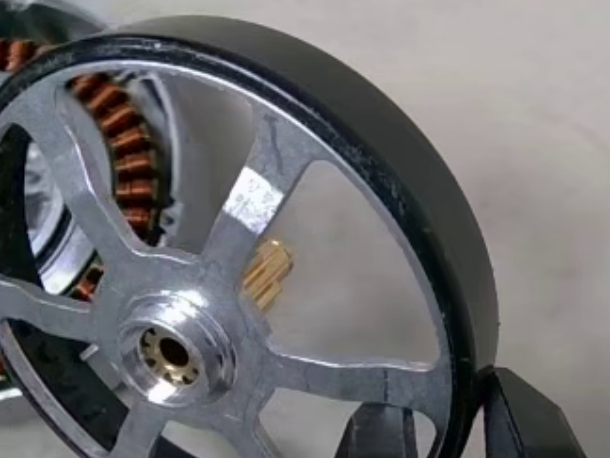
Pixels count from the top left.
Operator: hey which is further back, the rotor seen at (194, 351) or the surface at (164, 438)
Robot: That would be the surface at (164, 438).
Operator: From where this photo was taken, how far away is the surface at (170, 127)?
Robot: Close to 15 cm.
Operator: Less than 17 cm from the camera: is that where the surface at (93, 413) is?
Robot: Yes
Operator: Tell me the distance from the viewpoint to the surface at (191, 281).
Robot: Looks like 10 cm.
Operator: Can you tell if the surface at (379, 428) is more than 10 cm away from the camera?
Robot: No
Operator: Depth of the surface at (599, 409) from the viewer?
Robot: 15 cm or so.
